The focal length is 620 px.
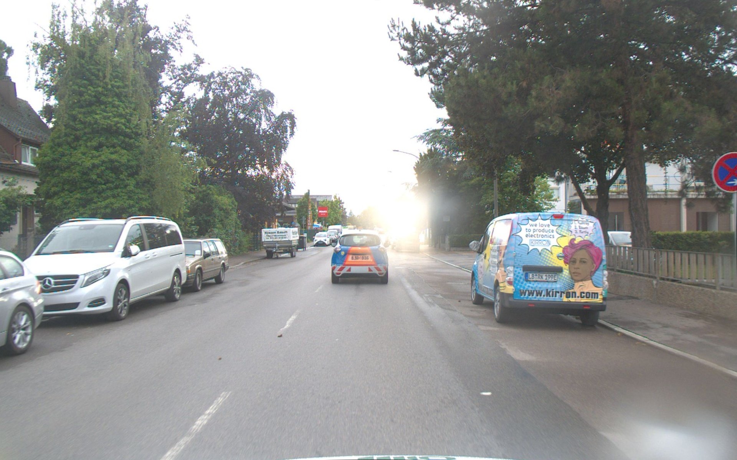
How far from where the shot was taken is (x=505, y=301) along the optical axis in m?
10.4

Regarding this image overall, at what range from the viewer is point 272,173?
149 ft

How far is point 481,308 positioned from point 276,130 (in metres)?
35.8

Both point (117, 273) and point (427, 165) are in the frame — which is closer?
point (117, 273)

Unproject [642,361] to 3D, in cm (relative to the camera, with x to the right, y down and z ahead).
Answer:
(321, 155, 744)

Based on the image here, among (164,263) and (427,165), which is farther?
(427,165)

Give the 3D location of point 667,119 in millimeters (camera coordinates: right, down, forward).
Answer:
(5954, -2081, 12604)

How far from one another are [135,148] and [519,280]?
16252 mm

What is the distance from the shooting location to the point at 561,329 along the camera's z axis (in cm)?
988

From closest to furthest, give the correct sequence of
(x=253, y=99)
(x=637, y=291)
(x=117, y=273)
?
(x=117, y=273), (x=637, y=291), (x=253, y=99)

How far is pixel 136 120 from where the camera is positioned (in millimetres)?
21484

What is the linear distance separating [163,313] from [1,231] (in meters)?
20.3

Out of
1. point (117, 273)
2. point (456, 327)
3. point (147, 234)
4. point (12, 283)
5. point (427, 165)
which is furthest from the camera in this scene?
point (427, 165)

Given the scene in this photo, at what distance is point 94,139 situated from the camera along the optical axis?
21.1m

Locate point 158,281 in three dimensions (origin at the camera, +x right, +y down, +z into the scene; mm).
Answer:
(-4671, 1138, 13403)

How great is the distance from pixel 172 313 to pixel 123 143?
1159 centimetres

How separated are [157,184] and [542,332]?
53.6ft

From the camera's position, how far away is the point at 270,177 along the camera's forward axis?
4488 cm

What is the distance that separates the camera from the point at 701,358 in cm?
759

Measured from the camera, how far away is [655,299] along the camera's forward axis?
1298 centimetres

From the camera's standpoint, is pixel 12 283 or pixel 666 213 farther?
pixel 666 213

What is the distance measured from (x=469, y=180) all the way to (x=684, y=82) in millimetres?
32305

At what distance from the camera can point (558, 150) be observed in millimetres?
18307
